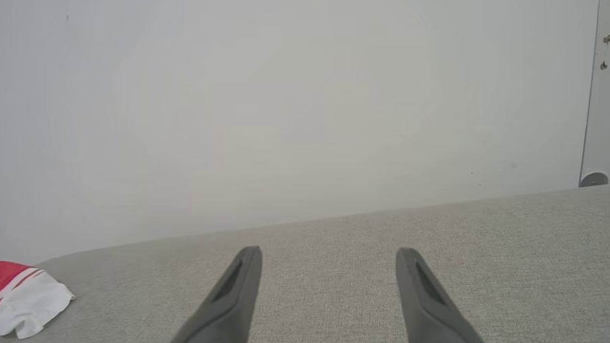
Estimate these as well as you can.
How far away from the viewer does the point at [232, 99] sit in centimeters? Leave out the unit.
Answer:
57.1
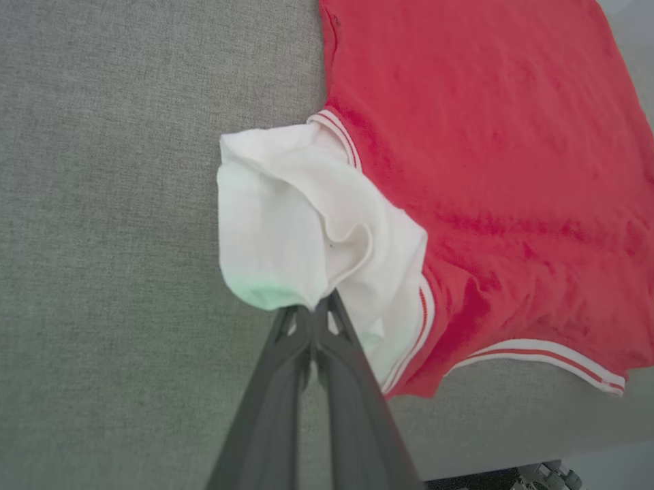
How far away from the viewer does the point at [136, 434] sit in centimeters? Leave out the unit.
Answer:
13.4
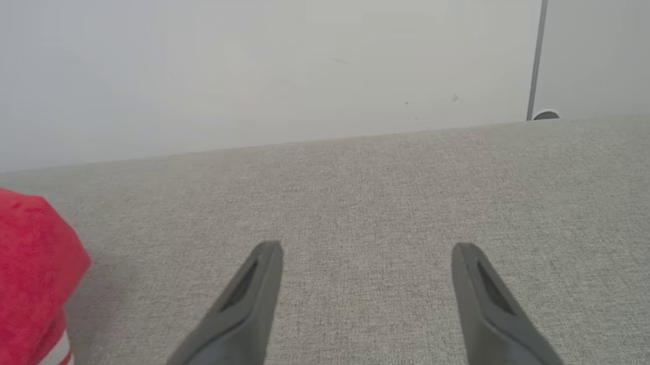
How far away from the viewer does the point at [221, 79] sit in centimeters? Leave out the unit.
Answer:
55.4
